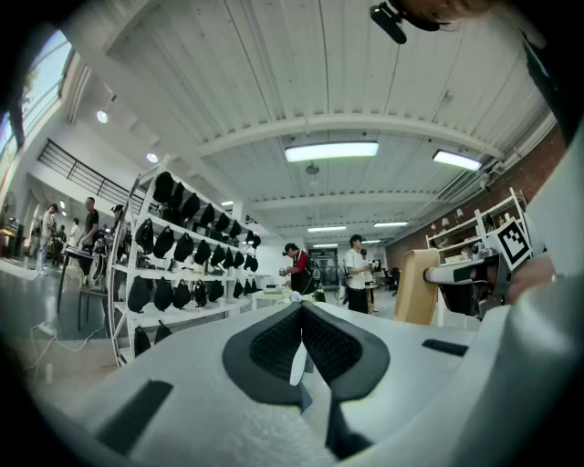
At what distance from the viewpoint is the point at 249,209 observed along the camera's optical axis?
3276 mm

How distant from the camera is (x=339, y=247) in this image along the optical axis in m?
5.392

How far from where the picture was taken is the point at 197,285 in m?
1.150

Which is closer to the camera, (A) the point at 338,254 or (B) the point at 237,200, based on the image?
(B) the point at 237,200

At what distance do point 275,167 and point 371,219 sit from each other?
380.3cm

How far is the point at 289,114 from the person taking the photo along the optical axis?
1368 mm

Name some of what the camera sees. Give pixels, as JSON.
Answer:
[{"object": "container", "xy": [416, 285]}]

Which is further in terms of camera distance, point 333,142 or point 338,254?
point 338,254

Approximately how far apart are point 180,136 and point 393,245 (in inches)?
296.73

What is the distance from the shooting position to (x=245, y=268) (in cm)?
206.4

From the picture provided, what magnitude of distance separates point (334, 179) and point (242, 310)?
312.9cm

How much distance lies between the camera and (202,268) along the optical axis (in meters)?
3.996

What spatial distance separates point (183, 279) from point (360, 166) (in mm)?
2965

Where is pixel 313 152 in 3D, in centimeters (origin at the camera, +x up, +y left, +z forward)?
(100.4, -22.9, 156.3)

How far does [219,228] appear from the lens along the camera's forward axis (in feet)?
5.049

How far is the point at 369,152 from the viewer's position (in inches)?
58.02

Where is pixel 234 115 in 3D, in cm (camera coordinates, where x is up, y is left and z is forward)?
(147.0, 75.5, 132.2)

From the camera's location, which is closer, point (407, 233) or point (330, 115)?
point (330, 115)
